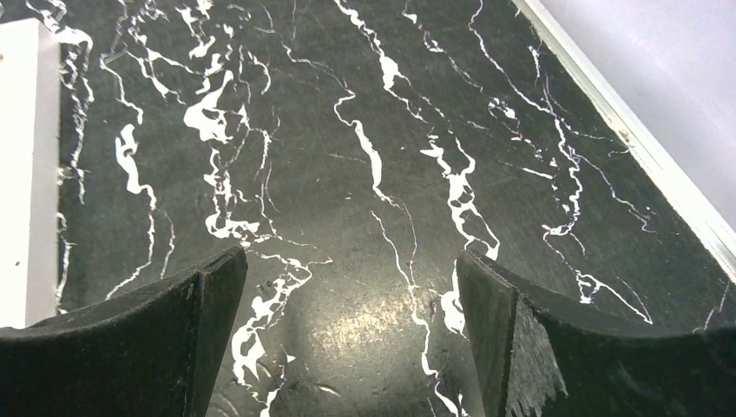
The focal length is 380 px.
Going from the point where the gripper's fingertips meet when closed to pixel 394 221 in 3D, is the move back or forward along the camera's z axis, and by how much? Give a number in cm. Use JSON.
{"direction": "forward", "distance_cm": 6.4}

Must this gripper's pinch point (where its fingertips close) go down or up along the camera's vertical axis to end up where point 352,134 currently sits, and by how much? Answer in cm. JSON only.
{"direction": "up", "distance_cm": 6.7}

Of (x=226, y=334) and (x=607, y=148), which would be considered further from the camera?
(x=607, y=148)

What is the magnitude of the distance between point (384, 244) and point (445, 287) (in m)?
0.04

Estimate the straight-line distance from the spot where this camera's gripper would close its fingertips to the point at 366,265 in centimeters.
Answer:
5.6

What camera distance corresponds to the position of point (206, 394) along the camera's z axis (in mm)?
113

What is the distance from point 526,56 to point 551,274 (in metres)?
0.15

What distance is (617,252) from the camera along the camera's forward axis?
20.2 cm

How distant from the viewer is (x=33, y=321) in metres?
0.18

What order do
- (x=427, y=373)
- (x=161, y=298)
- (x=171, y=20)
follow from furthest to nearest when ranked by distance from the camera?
(x=171, y=20) > (x=427, y=373) > (x=161, y=298)

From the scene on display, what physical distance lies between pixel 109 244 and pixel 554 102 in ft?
0.93

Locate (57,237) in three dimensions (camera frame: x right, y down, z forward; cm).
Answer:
(-18.0, 1.5, 21.5)

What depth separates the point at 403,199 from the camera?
0.716 feet

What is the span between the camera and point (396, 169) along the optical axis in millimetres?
226

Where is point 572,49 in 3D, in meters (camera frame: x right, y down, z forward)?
(0.142, -0.114, 0.260)

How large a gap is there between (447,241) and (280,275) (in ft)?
0.30

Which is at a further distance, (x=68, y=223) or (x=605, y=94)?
(x=605, y=94)

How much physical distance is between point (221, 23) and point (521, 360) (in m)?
0.30

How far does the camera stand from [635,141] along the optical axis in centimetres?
23.0

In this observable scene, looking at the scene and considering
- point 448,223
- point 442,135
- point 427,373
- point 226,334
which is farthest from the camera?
point 442,135

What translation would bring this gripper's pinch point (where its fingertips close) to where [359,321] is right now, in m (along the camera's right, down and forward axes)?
(0.003, 0.038, 0.043)

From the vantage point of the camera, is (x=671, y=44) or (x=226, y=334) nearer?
(x=226, y=334)

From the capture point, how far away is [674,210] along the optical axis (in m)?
0.21

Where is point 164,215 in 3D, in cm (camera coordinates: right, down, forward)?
(-11.9, 0.2, 21.9)

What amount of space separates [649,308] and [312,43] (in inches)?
10.33

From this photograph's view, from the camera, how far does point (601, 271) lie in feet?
0.65

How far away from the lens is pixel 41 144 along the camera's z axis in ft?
0.74
